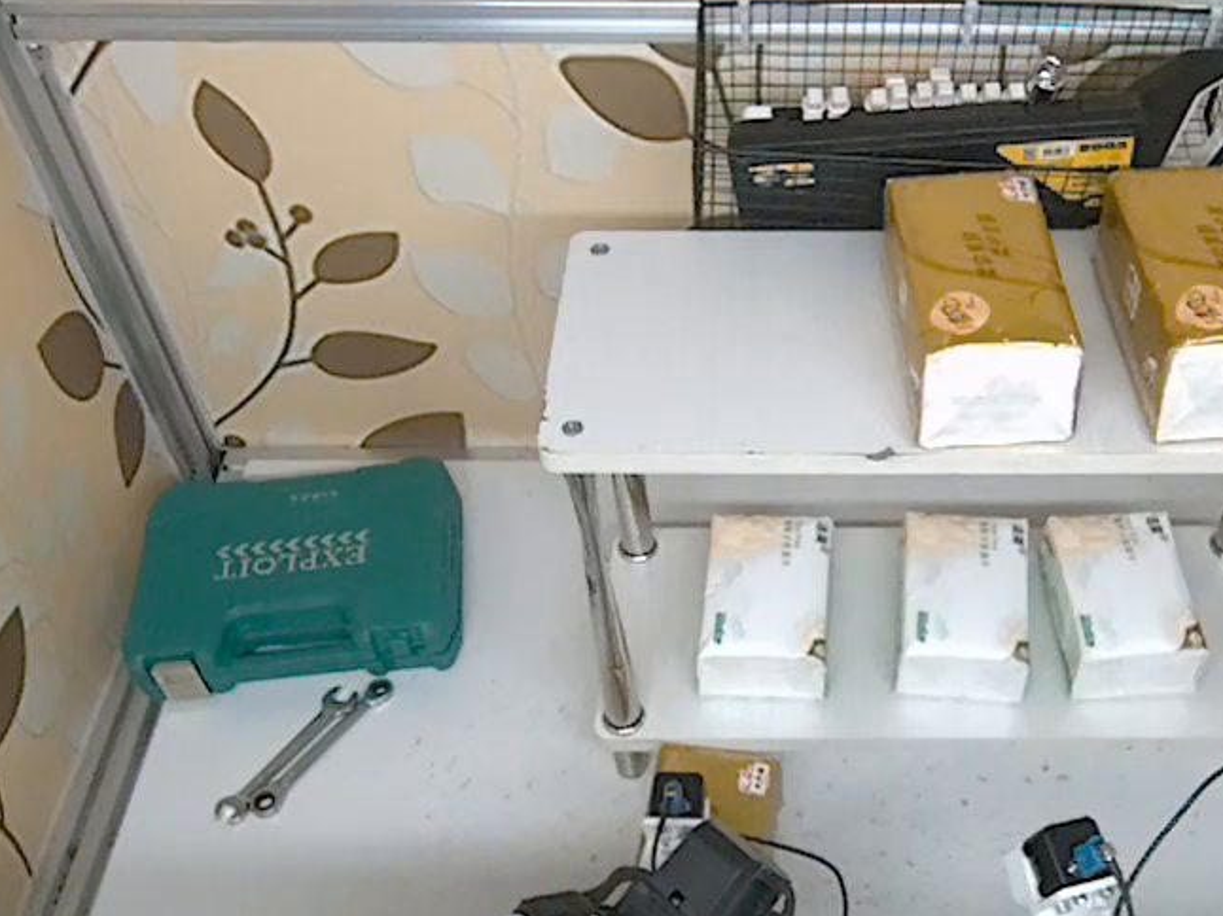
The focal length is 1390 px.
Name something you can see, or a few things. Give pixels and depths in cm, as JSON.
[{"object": "green tool case", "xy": [351, 570], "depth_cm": 108.8}, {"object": "silver combination wrench", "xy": [258, 799], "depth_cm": 101.1}]
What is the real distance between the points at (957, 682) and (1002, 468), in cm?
25.0
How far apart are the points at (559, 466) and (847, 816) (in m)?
0.376
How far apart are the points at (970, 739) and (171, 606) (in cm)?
61.4
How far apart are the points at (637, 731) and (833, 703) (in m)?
0.140
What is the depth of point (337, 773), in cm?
103.5
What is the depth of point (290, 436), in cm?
127.0
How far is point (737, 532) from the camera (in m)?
1.021
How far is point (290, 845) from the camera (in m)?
0.998
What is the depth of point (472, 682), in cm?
109.9
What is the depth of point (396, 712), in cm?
107.1
